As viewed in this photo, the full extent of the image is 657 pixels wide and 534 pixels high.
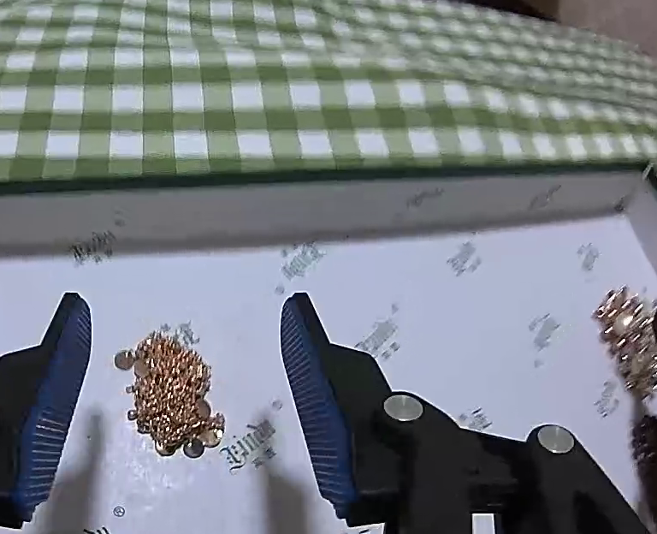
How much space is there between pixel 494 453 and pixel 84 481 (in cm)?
11.4

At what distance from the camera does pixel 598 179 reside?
24.2 centimetres

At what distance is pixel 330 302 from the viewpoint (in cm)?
19.3

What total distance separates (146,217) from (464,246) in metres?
0.13

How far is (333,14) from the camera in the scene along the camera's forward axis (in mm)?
350

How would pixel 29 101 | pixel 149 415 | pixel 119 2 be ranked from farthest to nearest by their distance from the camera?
pixel 119 2 → pixel 29 101 → pixel 149 415

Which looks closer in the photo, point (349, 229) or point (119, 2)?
point (349, 229)

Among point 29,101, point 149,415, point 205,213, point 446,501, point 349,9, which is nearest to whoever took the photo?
point 446,501

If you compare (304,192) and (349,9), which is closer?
(304,192)

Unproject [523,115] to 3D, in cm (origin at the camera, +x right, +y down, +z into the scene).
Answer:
(11.9, -8.3, 29.0)

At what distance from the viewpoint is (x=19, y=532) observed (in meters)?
0.12

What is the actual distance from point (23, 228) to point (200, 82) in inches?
4.71

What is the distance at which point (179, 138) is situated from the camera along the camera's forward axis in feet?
0.73

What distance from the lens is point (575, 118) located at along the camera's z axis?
0.31 m

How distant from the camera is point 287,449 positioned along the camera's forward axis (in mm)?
159

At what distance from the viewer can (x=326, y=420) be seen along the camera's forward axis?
3.65 inches

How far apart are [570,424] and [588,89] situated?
317mm

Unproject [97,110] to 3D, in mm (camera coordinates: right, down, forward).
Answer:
(-105, -71, 217)

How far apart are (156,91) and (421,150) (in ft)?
0.44

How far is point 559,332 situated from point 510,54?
0.28 meters

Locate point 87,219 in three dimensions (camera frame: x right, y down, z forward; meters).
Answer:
(-0.082, -0.015, 0.167)

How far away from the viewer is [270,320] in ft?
0.60

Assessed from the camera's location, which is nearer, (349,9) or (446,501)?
(446,501)
